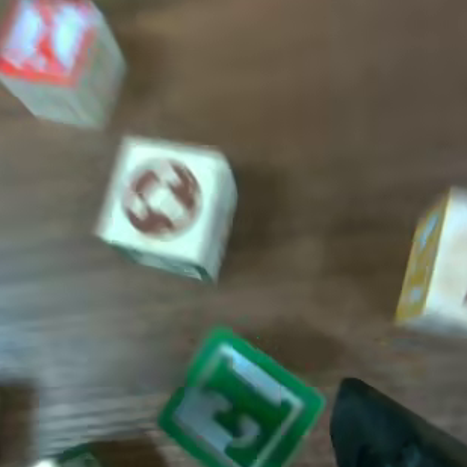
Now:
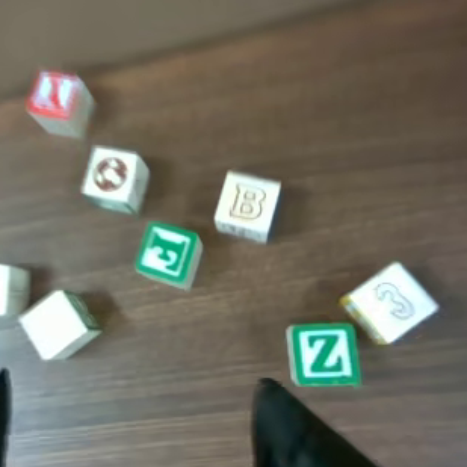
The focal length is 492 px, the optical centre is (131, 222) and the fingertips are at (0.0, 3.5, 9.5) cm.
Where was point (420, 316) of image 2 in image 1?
out of view
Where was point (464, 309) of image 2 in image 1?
out of view
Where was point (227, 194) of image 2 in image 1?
[452, 251]
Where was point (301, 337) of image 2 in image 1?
out of view
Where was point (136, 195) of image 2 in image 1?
[215, 244]
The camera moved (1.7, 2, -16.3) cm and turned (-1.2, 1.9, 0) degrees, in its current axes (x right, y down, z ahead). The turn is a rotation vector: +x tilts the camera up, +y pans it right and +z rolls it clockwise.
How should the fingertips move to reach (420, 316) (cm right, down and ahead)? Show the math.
Same point in image 1: out of view, so can't triangulate
Depth ≈ 24.4 cm
Right of the camera ≈ 14.5 cm
Down from the camera ≈ 4.7 cm
Offset = (right, down, depth) - fingertips = (14.5, 4.7, 24.4) - (0.0, 3.5, 9.5) = (14.5, 1.2, 14.9) cm
Would the fingertips close on that exact spot? no
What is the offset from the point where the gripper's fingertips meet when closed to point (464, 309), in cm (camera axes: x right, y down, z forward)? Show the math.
Same point in image 1: out of view, so can't triangulate
Depth ≈ 26.6 cm
Right of the camera ≈ 18.3 cm
Down from the camera ≈ 4.7 cm
Offset = (right, down, depth) - fingertips = (18.3, 4.7, 26.6) - (0.0, 3.5, 9.5) = (18.3, 1.2, 17.1) cm
Would the fingertips close on that exact spot? no
